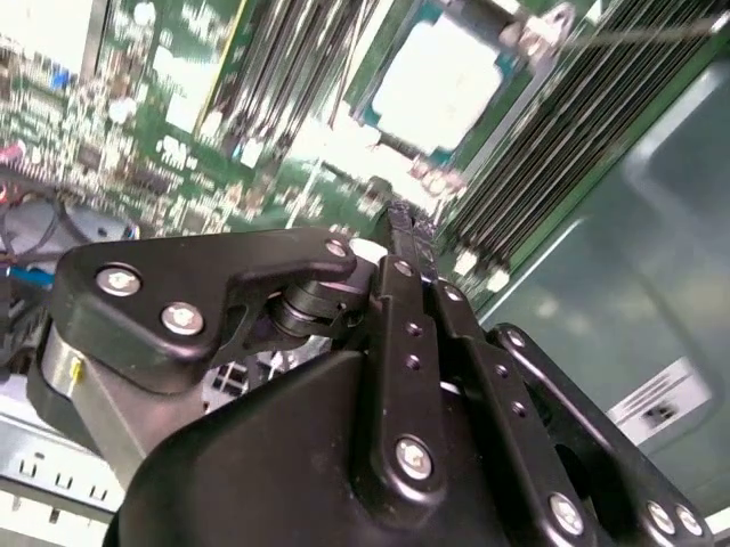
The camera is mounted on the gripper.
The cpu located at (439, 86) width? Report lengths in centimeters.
4.2 centimeters

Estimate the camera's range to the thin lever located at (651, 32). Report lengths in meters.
0.177 meters

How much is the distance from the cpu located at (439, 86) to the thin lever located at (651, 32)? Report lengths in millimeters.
85 millimeters

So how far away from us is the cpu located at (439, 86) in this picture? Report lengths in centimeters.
18.8 centimeters

